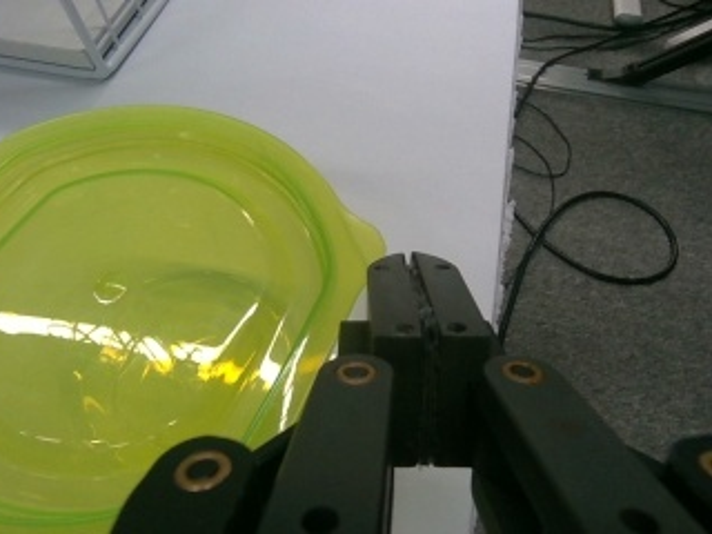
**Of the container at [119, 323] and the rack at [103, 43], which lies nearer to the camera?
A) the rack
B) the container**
B

